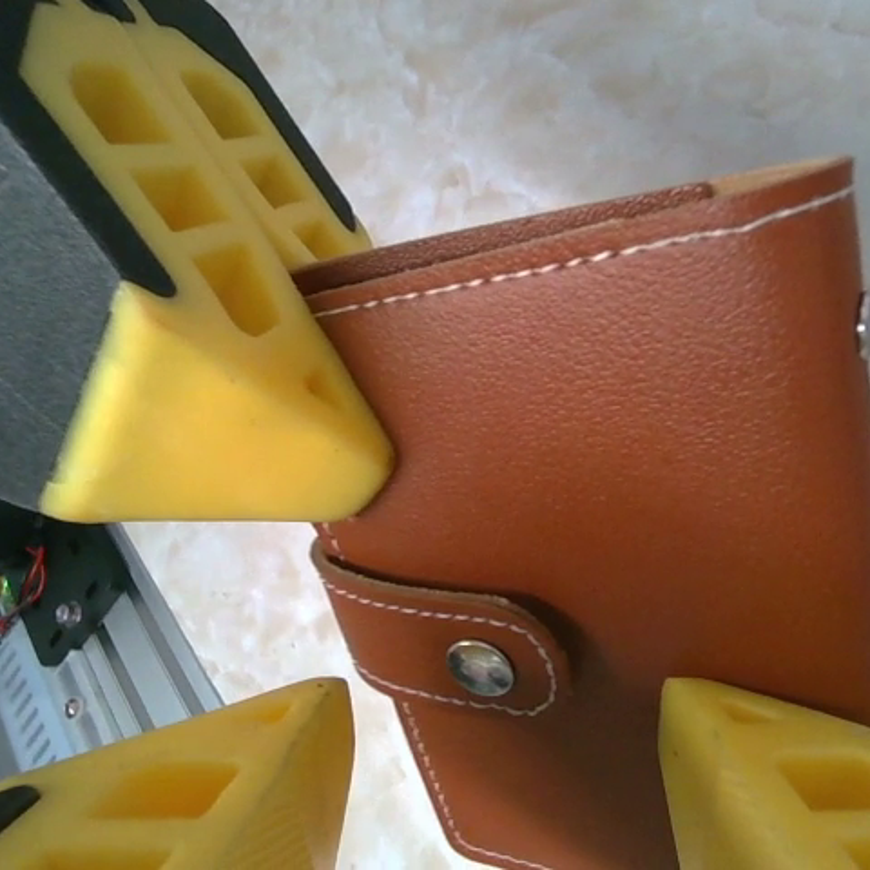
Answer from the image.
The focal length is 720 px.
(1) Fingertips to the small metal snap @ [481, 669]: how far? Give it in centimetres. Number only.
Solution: 0.7
